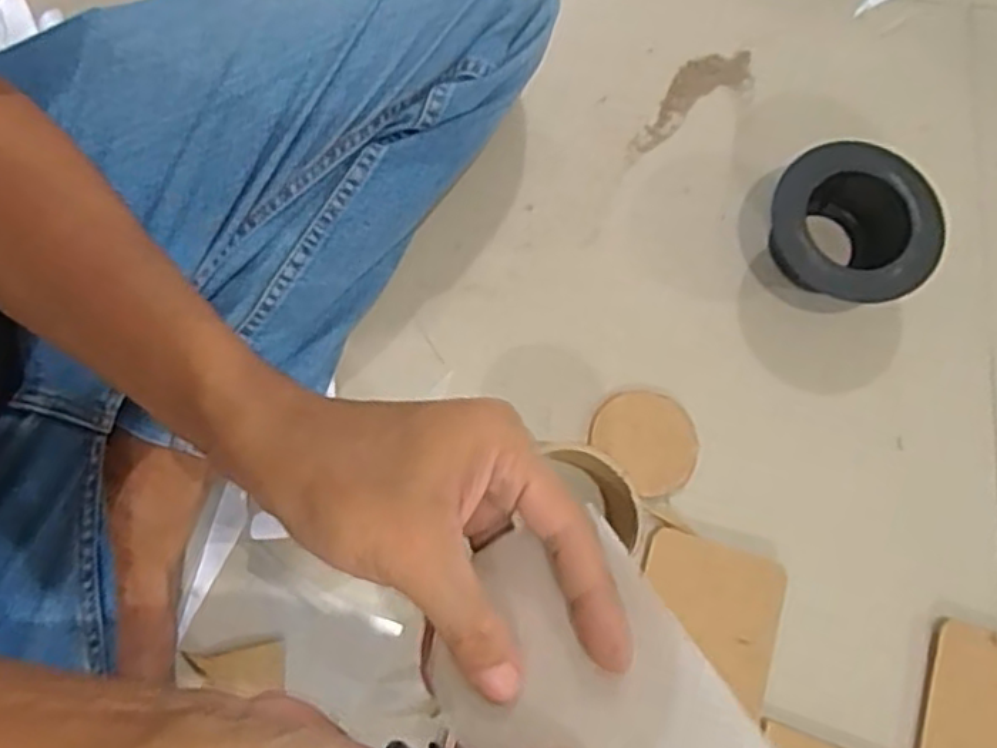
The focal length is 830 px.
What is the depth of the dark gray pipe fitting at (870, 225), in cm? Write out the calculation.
Endpoints: (768, 223), (946, 224)
True span ≈ 11.9 cm
Span in the image = √((946 - 768)² + (224 - 223)²) = 178 px
Distance = focal length · true span / span in the image = 830 · 11.9 / 178 = 55.5 cm
